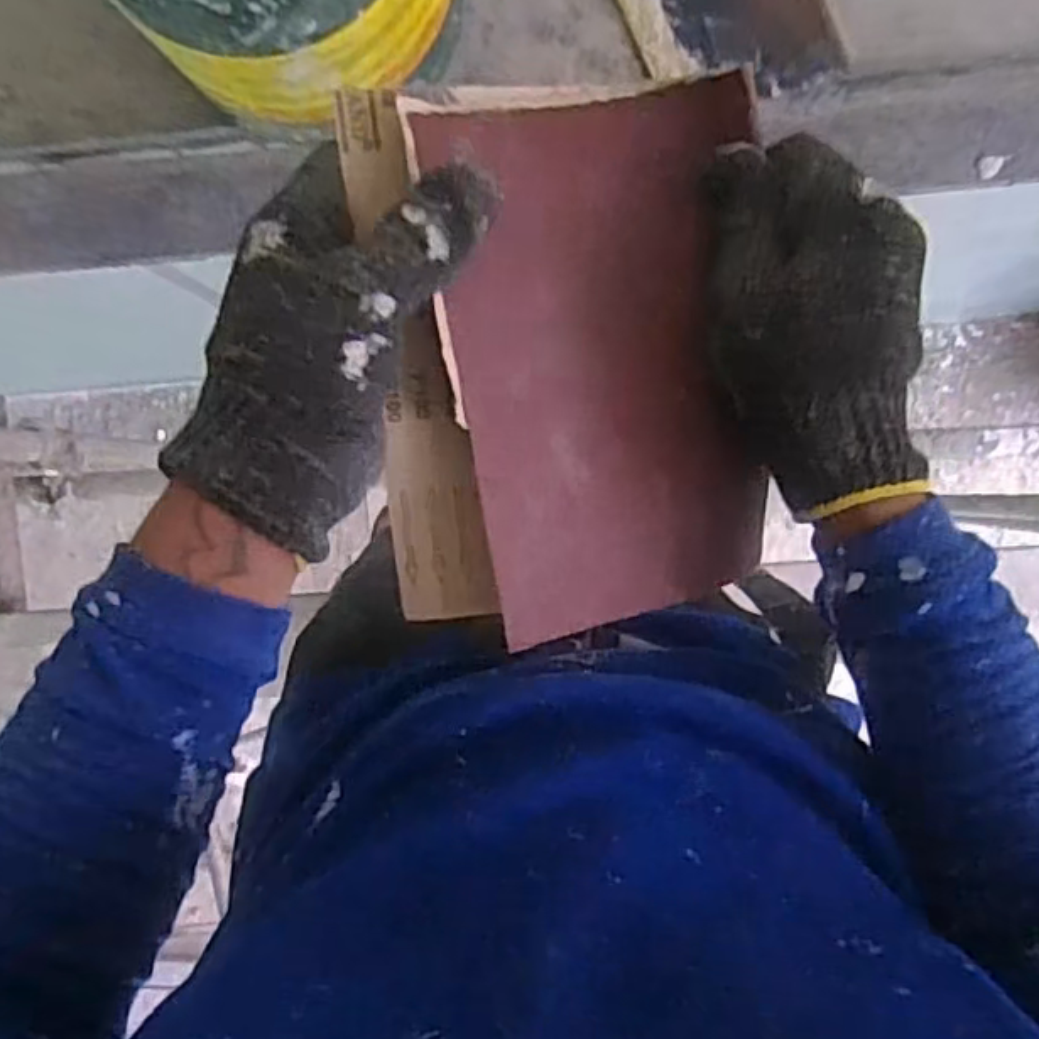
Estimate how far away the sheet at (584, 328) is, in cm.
37.1
